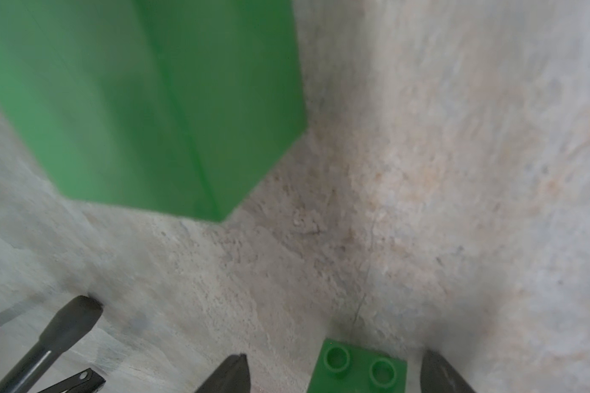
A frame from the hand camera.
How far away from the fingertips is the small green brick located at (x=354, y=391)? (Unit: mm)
roughly 11 mm
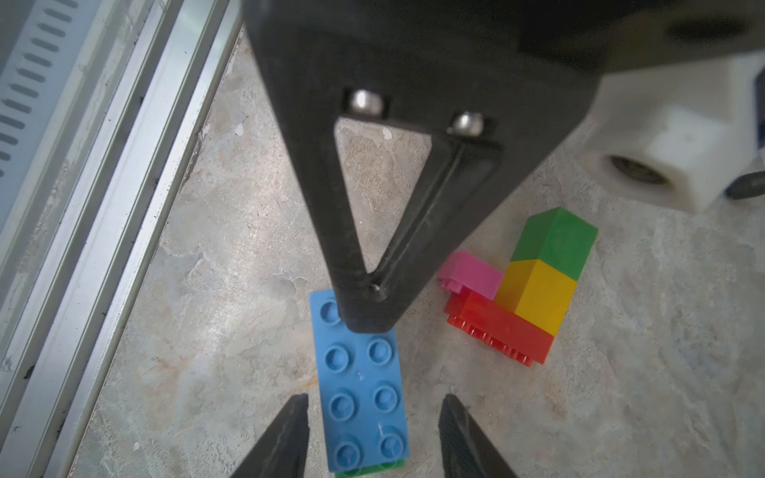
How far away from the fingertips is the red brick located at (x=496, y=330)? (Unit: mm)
roughly 117 mm
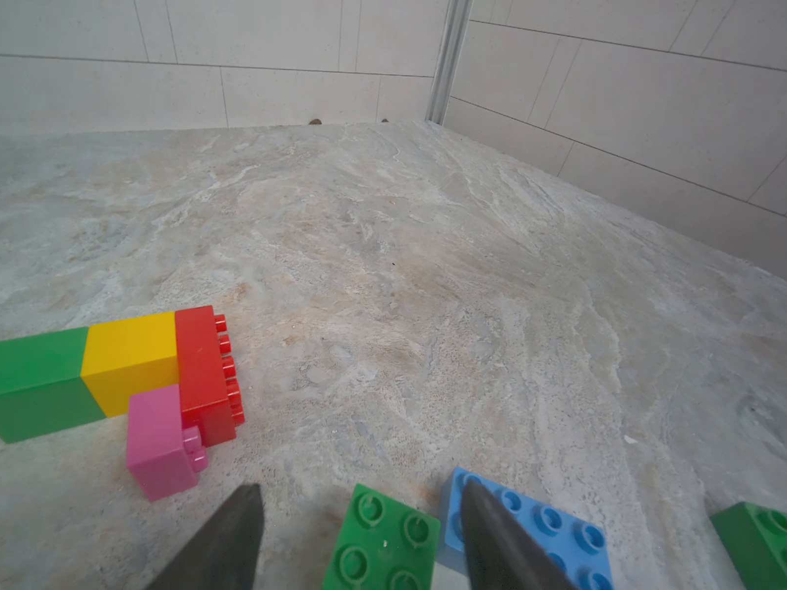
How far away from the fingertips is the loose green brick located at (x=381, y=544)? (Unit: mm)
roughly 25 mm
